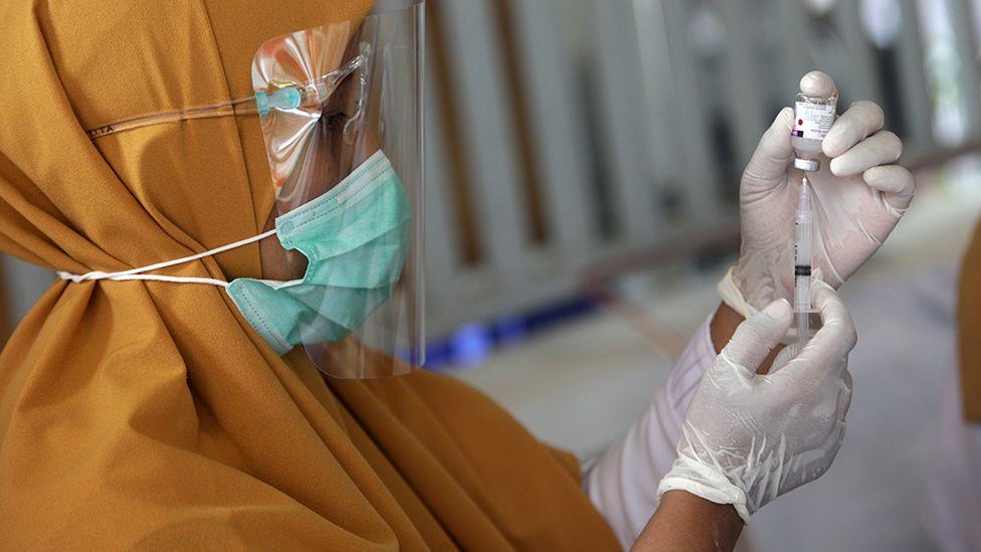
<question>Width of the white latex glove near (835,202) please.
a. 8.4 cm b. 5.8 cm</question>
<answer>a. 8.4 cm</answer>
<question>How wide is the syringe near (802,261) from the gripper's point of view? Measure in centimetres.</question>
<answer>0.8 cm</answer>
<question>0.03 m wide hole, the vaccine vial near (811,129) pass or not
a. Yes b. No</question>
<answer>a. Yes</answer>
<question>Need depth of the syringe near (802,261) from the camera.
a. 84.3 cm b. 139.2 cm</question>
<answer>a. 84.3 cm</answer>
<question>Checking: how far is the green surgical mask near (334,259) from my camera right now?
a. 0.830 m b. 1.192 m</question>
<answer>a. 0.830 m</answer>
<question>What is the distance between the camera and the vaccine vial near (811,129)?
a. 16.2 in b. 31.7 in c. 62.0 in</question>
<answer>b. 31.7 in</answer>
